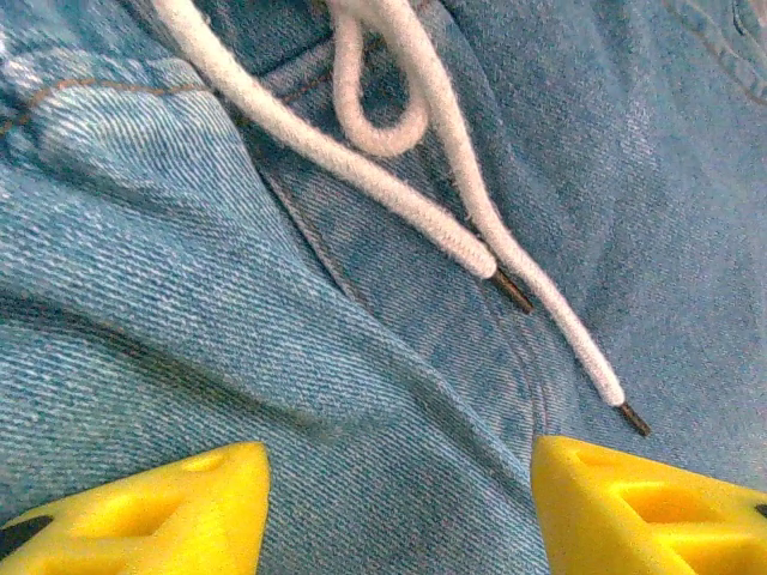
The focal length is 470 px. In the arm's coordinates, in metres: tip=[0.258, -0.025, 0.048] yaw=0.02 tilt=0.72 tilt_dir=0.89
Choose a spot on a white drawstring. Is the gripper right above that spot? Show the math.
White drawstring: pixel (392, 18)
Going straight down, the gripper lands at: (366, 449)
Gap right in the picture: about -0.001 m
Gap up in the picture: about 0.092 m
Picture right, in the arm's axes = (cos(yaw), sin(yaw)) = (cos(0.02), sin(0.02)) = (1.000, 0.020)
Picture up, in the arm's axes = (-sin(yaw), cos(yaw)) = (-0.020, 1.000)
Move = gap right * picture right + gap up * picture up = -0.001 * (1.000, 0.020) + 0.092 * (-0.020, 1.000) = (-0.003, 0.092) m
New position = tip + move = (0.258, -0.025) + (-0.003, 0.092) = (0.255, 0.067) m
Length of the move = sqrt((-0.003)^2 + 0.092^2) = 0.092 m
Lined up (within 0.02 m)? 0.092 >= 0.02, so no
